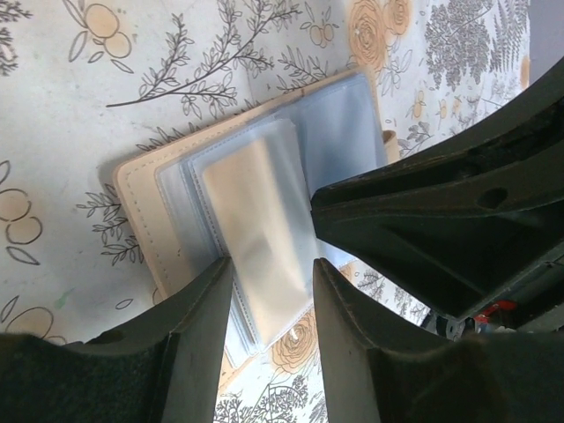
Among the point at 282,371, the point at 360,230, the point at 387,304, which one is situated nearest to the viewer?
the point at 360,230

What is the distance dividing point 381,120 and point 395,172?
8.5 cm

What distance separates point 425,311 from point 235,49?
27.0cm

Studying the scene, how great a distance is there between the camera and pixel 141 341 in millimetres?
69

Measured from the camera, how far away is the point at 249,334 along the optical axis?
0.168 m

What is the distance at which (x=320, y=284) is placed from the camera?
0.122m

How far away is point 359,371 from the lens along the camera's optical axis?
6.7cm

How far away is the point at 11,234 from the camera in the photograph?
104mm

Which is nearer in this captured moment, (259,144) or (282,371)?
(259,144)

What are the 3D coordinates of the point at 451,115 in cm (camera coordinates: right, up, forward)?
(14.3, 8.0, 31.9)

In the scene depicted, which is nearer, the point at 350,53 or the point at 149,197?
the point at 149,197

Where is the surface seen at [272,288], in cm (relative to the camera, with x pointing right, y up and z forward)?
(-0.4, -3.5, 17.3)

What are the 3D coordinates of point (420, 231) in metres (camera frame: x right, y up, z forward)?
(0.056, -0.008, 0.153)

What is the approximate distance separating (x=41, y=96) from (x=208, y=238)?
0.234 feet

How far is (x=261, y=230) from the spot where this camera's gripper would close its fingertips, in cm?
2.1

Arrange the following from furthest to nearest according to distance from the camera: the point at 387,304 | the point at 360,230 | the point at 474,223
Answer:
the point at 387,304, the point at 360,230, the point at 474,223

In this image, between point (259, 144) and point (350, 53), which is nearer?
point (259, 144)

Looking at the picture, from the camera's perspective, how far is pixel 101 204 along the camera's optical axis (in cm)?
12.1

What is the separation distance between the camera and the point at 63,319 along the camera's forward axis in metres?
0.116

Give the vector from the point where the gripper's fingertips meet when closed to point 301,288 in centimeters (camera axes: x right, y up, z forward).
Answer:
(1.3, -1.8, 3.8)

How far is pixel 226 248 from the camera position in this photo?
0.501 feet

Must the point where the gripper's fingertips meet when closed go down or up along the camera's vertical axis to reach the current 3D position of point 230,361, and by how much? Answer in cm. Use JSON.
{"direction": "down", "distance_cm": 4.6}

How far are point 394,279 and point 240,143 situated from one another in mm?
91

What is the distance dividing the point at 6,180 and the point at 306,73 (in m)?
0.133

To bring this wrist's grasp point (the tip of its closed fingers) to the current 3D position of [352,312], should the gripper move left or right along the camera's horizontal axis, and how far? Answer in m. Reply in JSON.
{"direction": "right", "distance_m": 0.020}

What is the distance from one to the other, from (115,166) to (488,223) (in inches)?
5.23

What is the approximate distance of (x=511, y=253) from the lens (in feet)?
0.457
